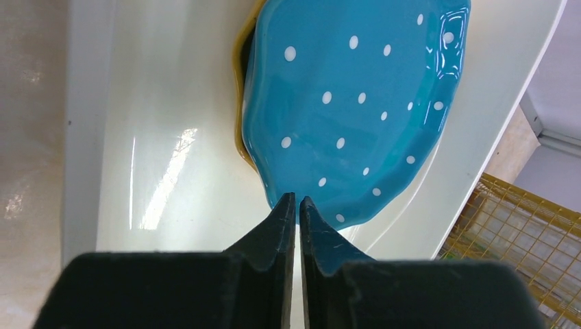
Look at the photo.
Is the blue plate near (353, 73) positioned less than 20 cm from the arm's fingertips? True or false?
true
